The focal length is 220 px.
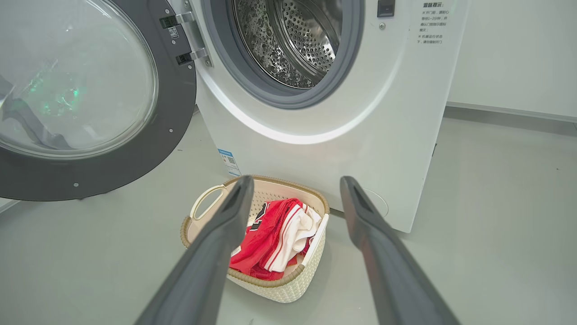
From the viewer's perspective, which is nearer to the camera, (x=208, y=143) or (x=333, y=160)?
(x=333, y=160)

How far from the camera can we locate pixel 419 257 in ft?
1.641

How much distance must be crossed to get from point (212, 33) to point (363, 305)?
0.641 metres

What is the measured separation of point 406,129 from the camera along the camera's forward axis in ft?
1.212

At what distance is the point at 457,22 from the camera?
10.06 inches

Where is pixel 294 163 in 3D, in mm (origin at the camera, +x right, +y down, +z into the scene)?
(21, -40, 563)

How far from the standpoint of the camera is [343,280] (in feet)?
1.624

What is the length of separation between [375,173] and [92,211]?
3.451ft

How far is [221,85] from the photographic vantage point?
21.11 inches

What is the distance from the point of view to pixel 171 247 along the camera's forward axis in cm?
65.1

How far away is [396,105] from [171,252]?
0.671 meters

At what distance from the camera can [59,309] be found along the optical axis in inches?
21.35

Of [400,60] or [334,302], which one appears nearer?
[400,60]

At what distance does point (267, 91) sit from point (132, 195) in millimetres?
765

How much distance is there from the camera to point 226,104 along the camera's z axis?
0.549m

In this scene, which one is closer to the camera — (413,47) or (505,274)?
(413,47)

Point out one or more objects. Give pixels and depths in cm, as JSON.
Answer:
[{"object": "white wall", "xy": [514, 50], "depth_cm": 66.0}]

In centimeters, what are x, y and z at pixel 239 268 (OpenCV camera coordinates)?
(-9.8, 18.7, 45.9)
